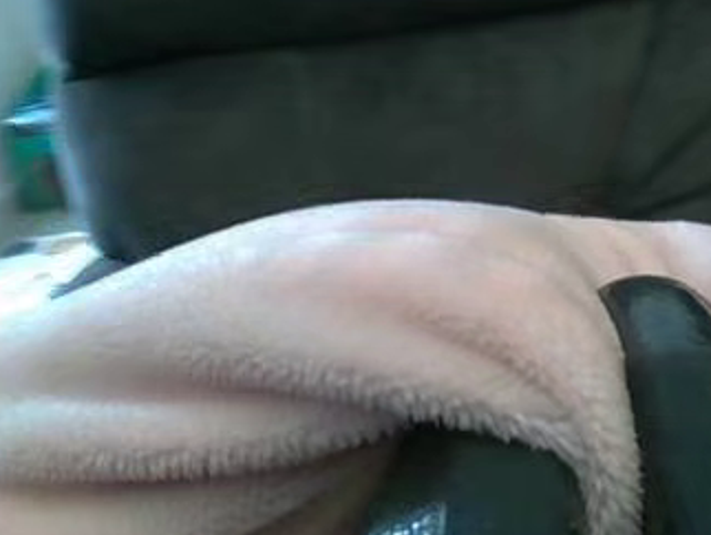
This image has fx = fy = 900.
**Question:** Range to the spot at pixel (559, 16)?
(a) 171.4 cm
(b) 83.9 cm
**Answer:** (b) 83.9 cm

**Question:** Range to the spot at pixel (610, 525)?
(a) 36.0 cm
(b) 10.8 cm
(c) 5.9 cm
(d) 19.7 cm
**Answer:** (c) 5.9 cm

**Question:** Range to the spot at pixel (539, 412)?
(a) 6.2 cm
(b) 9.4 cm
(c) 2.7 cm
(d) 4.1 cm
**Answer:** (a) 6.2 cm

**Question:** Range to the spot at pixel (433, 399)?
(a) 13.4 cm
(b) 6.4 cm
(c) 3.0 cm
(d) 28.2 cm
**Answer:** (b) 6.4 cm

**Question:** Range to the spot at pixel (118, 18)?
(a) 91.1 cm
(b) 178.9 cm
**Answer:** (a) 91.1 cm

